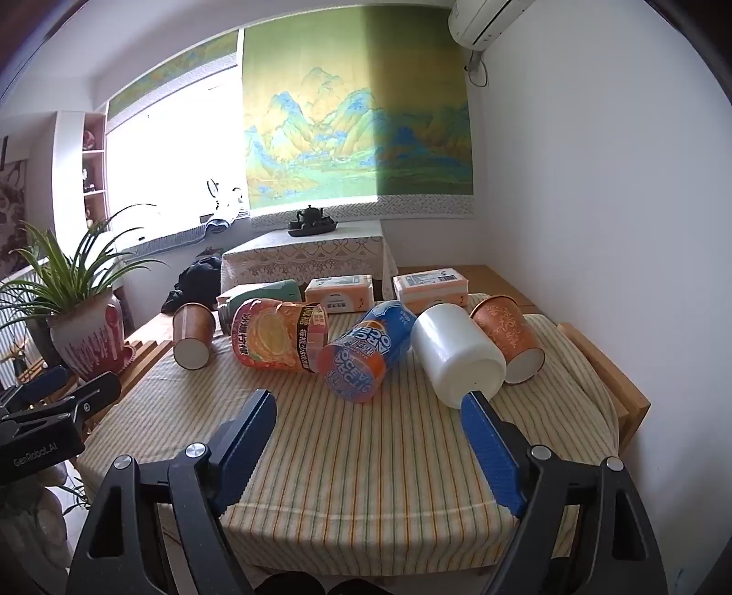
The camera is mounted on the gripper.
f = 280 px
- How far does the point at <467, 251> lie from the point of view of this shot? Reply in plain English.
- Roughly 183 cm.
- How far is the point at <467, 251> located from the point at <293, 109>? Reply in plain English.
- About 153 cm, straight-line.
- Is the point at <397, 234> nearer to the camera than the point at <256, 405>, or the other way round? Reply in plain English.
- Should be the point at <256, 405>.
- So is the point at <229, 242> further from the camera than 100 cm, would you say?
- Yes.
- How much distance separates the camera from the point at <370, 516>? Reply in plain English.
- Roughly 16 cm from the viewpoint.
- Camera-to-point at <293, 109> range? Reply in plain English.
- I'd estimate 143 cm.
